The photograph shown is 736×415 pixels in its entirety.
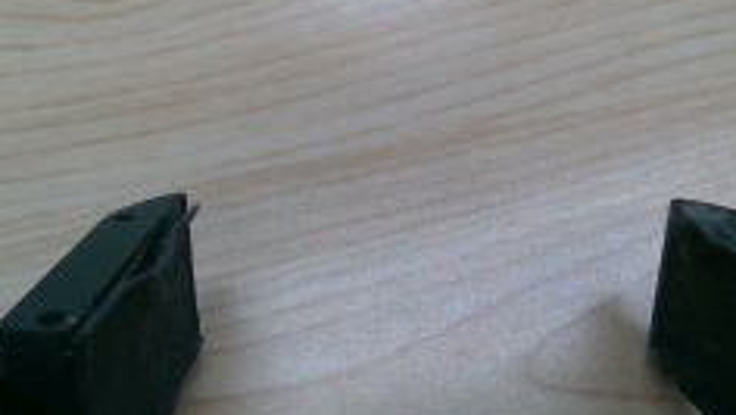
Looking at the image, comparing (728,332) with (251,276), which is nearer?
(728,332)

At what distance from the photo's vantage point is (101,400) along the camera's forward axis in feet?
0.21

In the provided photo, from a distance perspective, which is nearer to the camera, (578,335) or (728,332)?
(728,332)

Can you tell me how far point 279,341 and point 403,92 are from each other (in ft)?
0.18

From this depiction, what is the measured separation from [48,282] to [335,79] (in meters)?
0.07

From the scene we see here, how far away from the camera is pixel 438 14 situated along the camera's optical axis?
0.14m

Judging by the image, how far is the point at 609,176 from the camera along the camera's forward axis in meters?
0.12

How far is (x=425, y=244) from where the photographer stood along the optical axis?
0.12 m

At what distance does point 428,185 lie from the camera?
4.79 inches

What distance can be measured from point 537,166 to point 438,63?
29 mm

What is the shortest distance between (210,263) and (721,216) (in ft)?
0.25

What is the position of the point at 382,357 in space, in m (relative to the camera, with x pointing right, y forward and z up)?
(0.002, 0.107, -0.024)

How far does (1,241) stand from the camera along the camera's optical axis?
116 mm

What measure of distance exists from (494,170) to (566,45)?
0.110 feet

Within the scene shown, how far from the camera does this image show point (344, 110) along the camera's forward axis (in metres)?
0.13

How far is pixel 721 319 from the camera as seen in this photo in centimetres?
7.9

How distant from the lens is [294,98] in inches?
5.14

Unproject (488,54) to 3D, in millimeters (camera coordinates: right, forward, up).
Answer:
(24, 136, 30)

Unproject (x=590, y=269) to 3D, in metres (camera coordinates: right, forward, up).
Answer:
(0.037, 0.114, -0.011)

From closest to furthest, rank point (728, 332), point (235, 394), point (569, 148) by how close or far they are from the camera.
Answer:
point (728, 332)
point (235, 394)
point (569, 148)

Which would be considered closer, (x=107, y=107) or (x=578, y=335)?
(x=578, y=335)

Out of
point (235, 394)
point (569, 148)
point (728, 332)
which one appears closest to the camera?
point (728, 332)

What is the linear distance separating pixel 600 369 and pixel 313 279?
4.8 centimetres
